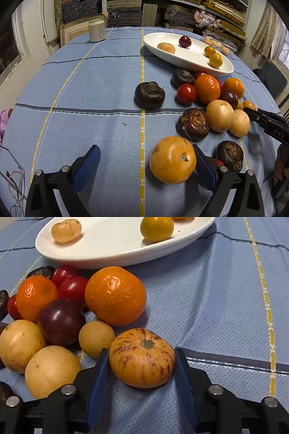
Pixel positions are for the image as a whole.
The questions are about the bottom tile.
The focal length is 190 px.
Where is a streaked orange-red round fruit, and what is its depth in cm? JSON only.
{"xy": [142, 357], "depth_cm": 10.3}
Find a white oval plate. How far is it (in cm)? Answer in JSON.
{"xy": [89, 258], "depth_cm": 16.1}
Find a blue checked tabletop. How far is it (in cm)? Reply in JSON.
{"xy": [283, 295], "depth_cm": 14.6}
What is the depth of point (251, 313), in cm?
14.3
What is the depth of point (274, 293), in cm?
15.0
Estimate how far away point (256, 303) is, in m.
0.148
